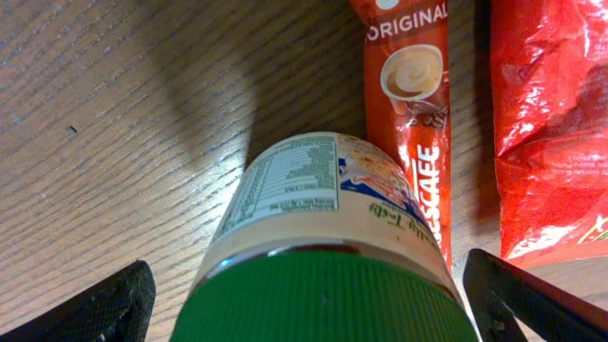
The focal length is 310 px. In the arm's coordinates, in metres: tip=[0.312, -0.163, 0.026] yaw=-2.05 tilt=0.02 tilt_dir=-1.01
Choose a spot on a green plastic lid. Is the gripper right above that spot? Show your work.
Green plastic lid: pixel (315, 295)
Going straight down, the gripper lands at: (300, 215)
Gap right in the picture ≈ 0.002 m
Gap up in the picture ≈ 0.029 m, ignoring height (the point only appears below the landing spot because of the viewpoint)
Picture right, in the arm's axes = (cos(yaw), sin(yaw)) = (cos(-2.05), sin(-2.05)) = (-0.461, -0.887)
Picture up, in the arm's axes = (-sin(yaw), cos(yaw)) = (0.887, -0.461)
Move = gap right · picture right + gap up · picture up = 0.002 · (-0.461, -0.887) + 0.029 · (0.887, -0.461) = (0.025, -0.015) m
New position = tip + move = (0.312, -0.163) + (0.025, -0.015) = (0.337, -0.178) m
Distance to move = √(0.025² + (-0.015)²) = 0.029 m
Lined up (within 0.02 m)? 0.029 ≥ 0.02, so no
